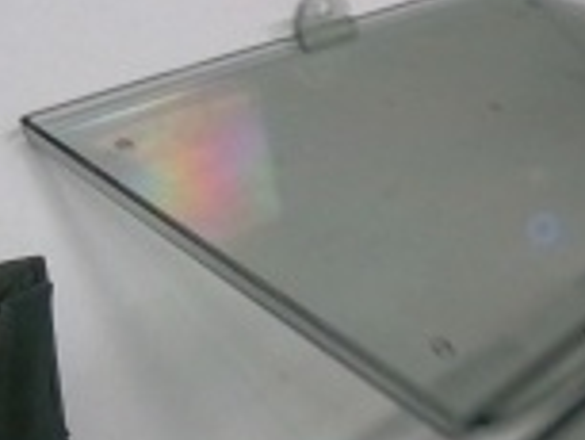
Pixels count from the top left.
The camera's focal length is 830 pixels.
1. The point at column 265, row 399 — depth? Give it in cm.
About 15.3 cm.
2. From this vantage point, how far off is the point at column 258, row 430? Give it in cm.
14.8 cm, roughly.
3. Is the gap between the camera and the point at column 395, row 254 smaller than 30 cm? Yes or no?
yes
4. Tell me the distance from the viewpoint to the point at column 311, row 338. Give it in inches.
Estimated at 6.5 in.
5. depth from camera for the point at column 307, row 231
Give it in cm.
Roughly 18.5 cm from the viewpoint.
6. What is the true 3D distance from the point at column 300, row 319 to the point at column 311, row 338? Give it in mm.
roughly 5 mm
